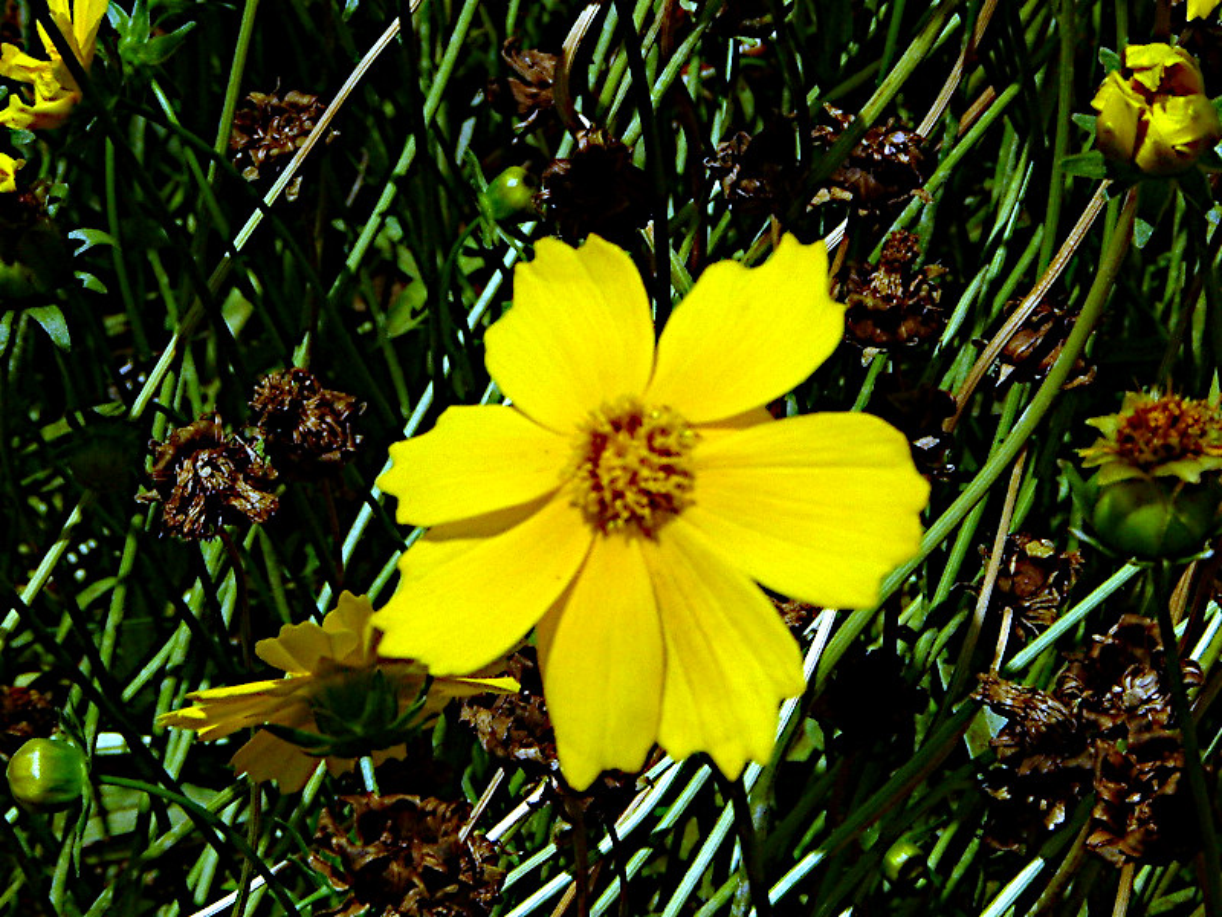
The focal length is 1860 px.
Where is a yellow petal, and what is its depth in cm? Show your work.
Location: (717, 656)
Opposite edges: (686, 528), (741, 769)
Apparent size = sqrt((741 - 686)**2 + (769 - 528)**2) = 247 px
True size ~ 2.1 cm
Depth = focal length * true size / apparent size = 1860 * 2.1 / 247 = 15.8 cm
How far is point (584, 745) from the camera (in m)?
0.157
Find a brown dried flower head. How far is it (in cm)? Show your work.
Location: (208, 480)
Opposite edges: (153, 465), (278, 502)
Apparent size = sqrt((278 - 153)**2 + (502 - 465)**2) = 130 px
True size ~ 1.5 cm
Depth = focal length * true size / apparent size = 1860 * 1.5 / 130 = 21.5 cm
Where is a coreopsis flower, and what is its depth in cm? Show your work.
Location: (649, 503)
Opposite edges: (448, 673), (824, 251)
Apparent size = sqrt((824 - 448)**2 + (673 - 251)**2) = 565 px
True size ~ 5.0 cm
Depth = focal length * true size / apparent size = 1860 * 5.0 / 565 = 16.5 cm
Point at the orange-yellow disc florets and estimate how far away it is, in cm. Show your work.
Location: (633, 466)
Opposite edges: (601, 531), (662, 407)
Apparent size = sqrt((662 - 601)**2 + (531 - 407)**2) = 138 px
True size ~ 1.3 cm
Depth = focal length * true size / apparent size = 1860 * 1.3 / 138 = 17.5 cm
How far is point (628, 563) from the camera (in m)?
0.167
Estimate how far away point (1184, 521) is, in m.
0.163
